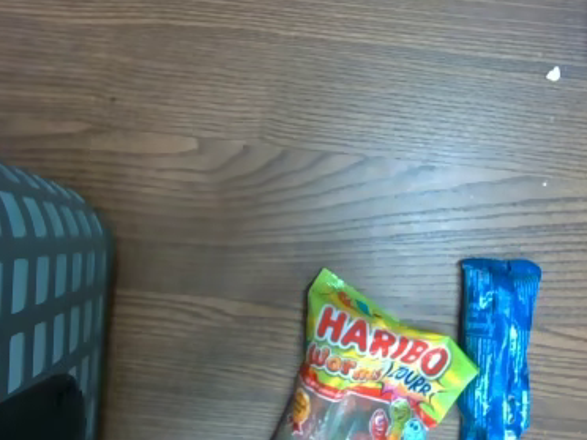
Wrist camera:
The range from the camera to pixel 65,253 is 30.1cm.
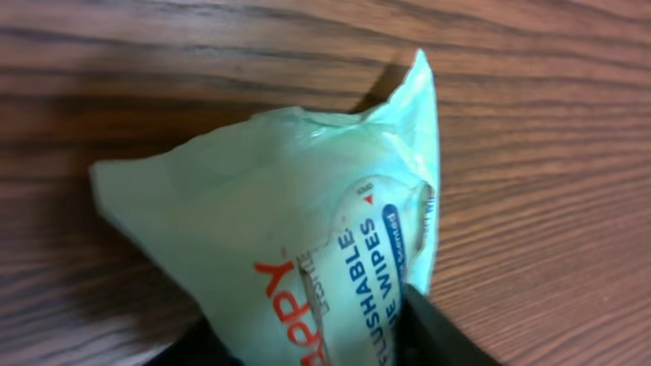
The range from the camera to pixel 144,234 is 7.5cm.
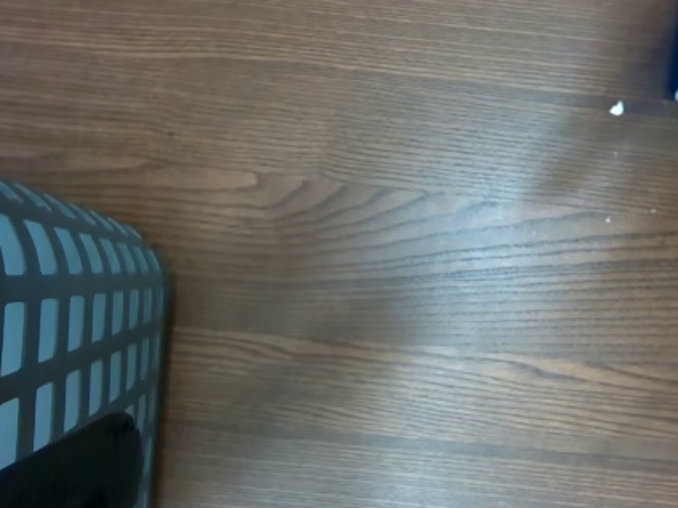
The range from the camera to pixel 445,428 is 40.0cm.
